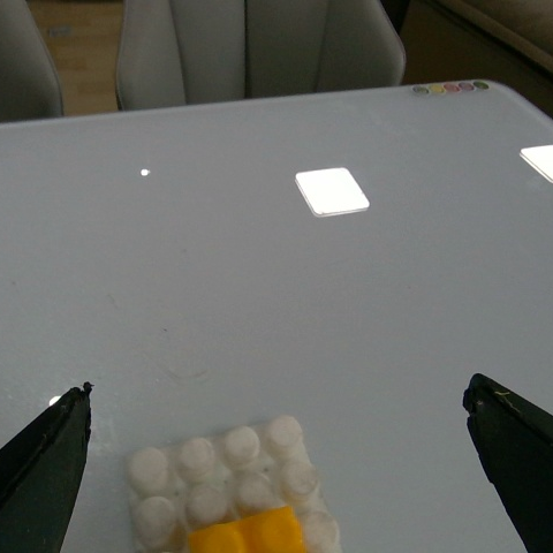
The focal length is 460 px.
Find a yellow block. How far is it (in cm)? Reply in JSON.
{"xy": [247, 536], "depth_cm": 25.0}
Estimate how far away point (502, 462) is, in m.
0.088
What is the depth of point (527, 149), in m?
0.649
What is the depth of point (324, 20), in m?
0.811
